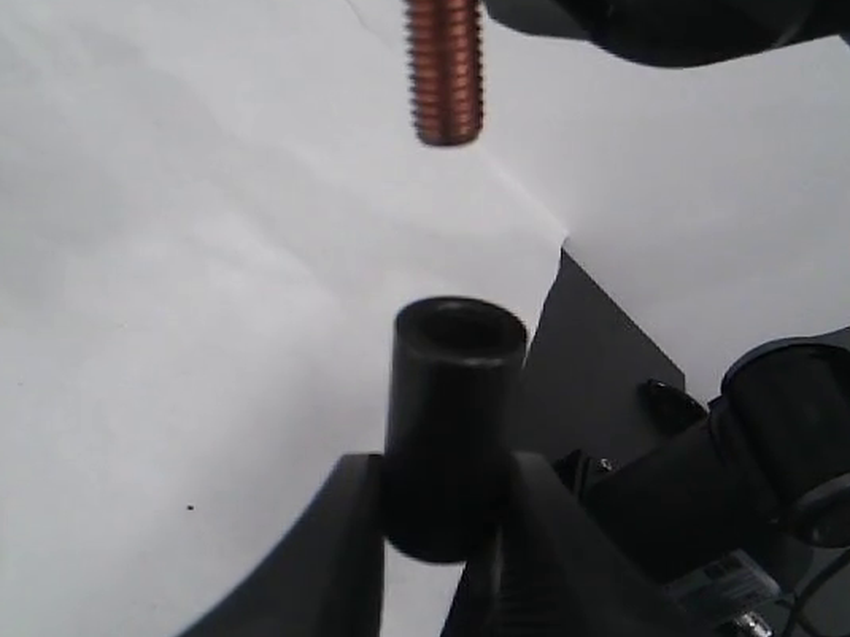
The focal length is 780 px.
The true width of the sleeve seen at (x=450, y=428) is 1.6 centimeters.
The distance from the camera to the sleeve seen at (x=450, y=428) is 10.0 centimeters.
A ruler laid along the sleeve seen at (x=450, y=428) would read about 3.7 centimeters.
